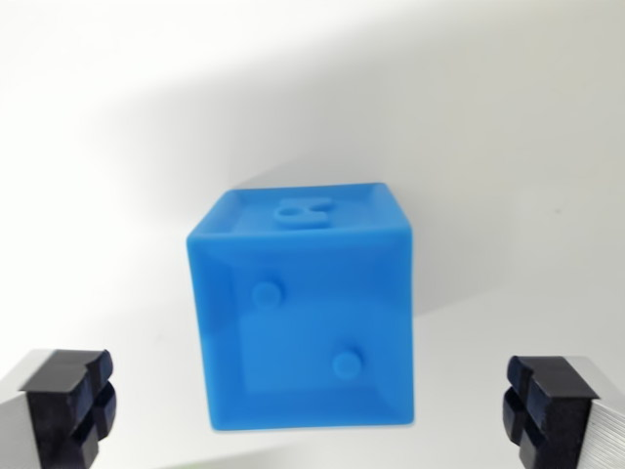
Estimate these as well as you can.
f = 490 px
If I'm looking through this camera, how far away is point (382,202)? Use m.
0.143 m
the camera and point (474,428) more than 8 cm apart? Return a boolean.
True
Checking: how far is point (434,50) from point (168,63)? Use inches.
3.2 in
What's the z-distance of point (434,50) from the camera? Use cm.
15.0 cm
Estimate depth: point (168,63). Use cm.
15.1 cm
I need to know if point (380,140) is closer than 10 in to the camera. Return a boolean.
True
